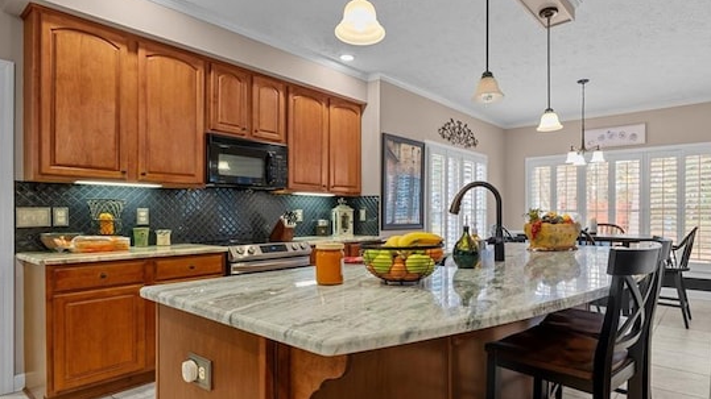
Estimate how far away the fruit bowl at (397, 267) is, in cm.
134.9
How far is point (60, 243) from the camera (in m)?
2.771
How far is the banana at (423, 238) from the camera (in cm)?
138.5
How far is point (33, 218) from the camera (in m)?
2.801
